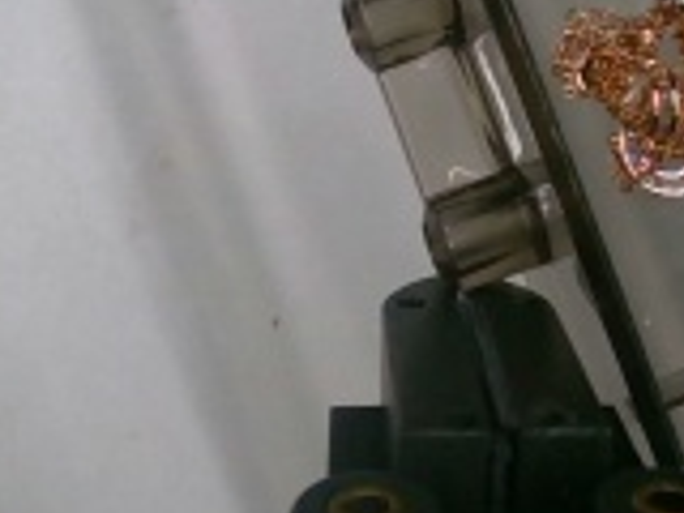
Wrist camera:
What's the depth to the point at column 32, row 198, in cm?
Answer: 17.8cm
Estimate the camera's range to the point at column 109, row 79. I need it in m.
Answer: 0.181m
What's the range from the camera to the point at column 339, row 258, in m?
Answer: 0.178m
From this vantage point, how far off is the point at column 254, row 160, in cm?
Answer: 18.0cm
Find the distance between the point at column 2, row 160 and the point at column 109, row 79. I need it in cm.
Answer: 2.5cm
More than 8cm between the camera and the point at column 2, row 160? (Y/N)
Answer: Y
